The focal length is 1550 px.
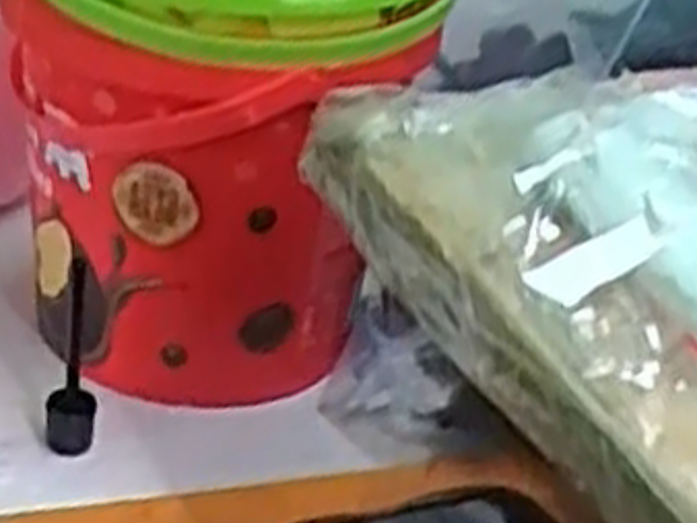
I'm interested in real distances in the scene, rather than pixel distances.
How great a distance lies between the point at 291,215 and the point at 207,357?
5.7 cm

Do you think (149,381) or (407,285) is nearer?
(407,285)

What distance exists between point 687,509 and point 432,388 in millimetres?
232

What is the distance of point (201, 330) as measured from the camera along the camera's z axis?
46.8 cm

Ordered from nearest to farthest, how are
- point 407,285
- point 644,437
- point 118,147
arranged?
point 644,437 → point 407,285 → point 118,147

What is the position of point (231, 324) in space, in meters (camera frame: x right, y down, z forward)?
(-0.036, 0.019, 0.469)

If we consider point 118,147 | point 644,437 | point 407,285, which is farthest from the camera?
point 118,147

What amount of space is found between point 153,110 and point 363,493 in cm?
12.4

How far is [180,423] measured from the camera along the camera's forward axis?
0.47 m

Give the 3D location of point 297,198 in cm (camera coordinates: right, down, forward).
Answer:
(-1.5, -1.8, 44.6)

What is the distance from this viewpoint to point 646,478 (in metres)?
0.26

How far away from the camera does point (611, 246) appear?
296mm

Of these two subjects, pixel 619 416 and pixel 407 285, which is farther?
pixel 407 285

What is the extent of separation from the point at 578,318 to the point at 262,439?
0.21m

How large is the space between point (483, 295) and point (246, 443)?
188 millimetres

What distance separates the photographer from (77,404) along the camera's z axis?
454mm

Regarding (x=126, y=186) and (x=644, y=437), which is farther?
(x=126, y=186)

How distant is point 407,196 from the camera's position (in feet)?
1.08

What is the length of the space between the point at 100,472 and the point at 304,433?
0.07 meters

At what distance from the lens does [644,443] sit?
259 mm

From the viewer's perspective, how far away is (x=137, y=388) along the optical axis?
482 millimetres

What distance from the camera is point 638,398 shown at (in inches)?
10.60

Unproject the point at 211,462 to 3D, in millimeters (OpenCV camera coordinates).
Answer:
(-41, 60, 461)
